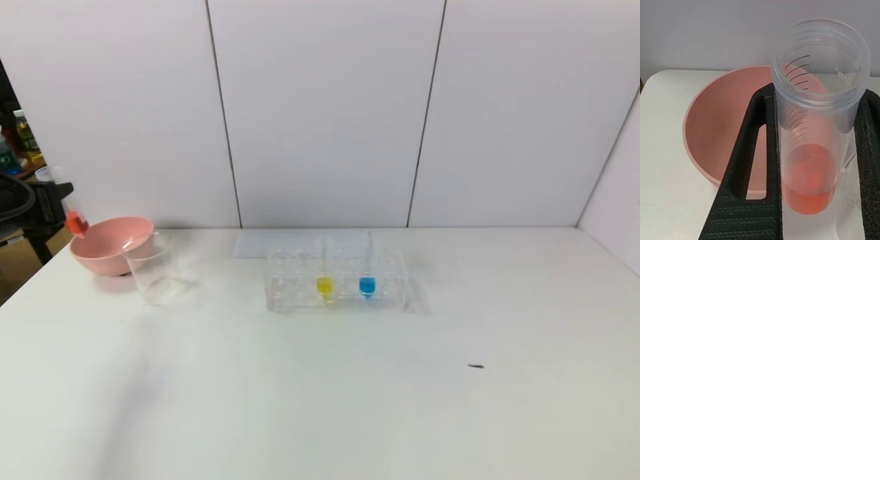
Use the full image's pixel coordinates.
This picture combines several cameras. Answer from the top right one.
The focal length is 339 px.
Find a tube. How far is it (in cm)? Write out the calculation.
Pixel: (815, 130)
Opposite edges: (776, 106), (853, 126)
Size in pixels = √((853 − 776)² + (126 − 106)²) = 80 px
Actual size ≈ 2.8 cm
Depth = focal length × actual size ÷ size in pixels = 339 × 2.8 ÷ 80 = 11.9 cm
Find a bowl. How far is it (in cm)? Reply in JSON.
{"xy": [715, 130], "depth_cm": 36.4}
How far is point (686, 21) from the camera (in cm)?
40.8
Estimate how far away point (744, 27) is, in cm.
41.1
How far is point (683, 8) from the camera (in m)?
0.395
